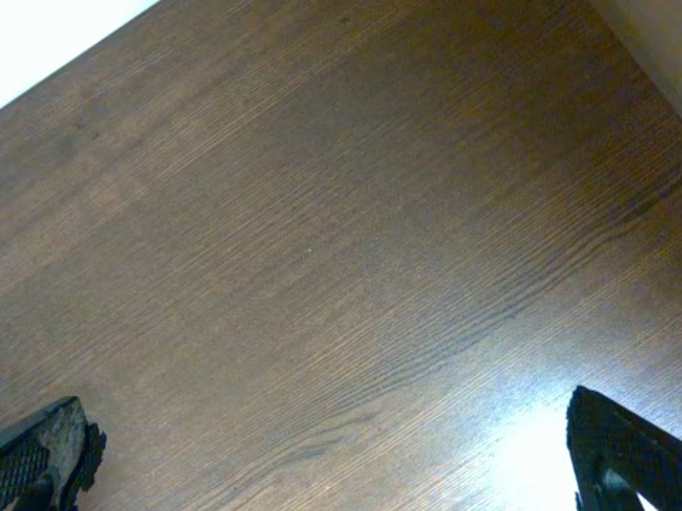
What's the camera depth reading for pixel (516, 48)? No need to be exact. Say it as you would aloud.
Forty-two centimetres
So how far away from us is pixel (29, 250) in this picture? No need to be exact. Say it as you would aloud.
Thirty-nine centimetres
what is distance between pixel (294, 490) and pixel (155, 233)
No need to be exact. Say it as you would aloud.
Twenty-five centimetres
